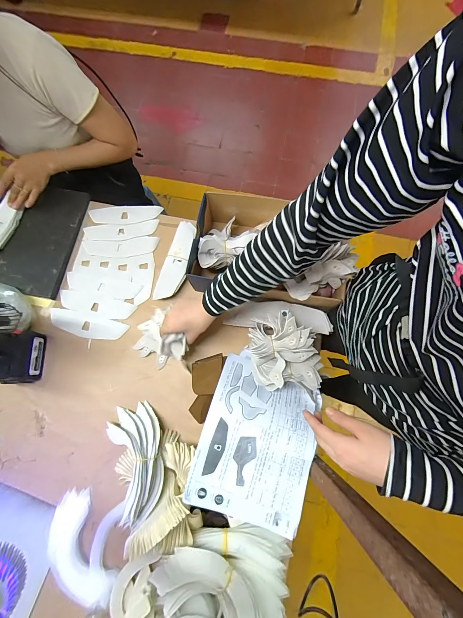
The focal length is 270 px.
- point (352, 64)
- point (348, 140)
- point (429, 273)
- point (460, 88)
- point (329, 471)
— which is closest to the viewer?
point (460, 88)

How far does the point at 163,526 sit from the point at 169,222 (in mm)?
657

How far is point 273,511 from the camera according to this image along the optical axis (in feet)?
1.620

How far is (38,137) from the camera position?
66.8 cm

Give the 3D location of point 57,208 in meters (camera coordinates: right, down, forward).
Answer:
(-0.454, -0.261, 0.710)

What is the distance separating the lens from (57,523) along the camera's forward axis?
0.541 metres

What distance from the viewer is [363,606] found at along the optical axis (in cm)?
103.8

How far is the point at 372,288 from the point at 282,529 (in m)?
0.451

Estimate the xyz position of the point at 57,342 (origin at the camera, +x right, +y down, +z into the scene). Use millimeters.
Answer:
(-413, 80, 647)

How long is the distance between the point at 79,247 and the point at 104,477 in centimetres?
55.0

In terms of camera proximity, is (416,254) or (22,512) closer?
(416,254)

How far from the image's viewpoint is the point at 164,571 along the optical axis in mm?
454

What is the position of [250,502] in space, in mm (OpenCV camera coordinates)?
(34, 354, 499)

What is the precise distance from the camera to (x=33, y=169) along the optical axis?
2.168 ft

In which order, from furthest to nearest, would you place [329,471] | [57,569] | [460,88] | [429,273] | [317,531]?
[317,531], [57,569], [329,471], [429,273], [460,88]

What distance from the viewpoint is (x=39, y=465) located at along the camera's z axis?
1.902 ft

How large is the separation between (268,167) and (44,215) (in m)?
1.304

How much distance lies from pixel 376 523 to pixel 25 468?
0.667 metres

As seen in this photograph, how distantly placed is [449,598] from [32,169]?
957mm

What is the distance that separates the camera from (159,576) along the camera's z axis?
461 mm

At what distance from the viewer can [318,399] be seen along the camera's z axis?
58.1 cm

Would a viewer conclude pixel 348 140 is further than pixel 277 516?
No

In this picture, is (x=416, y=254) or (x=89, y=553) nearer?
(x=416, y=254)
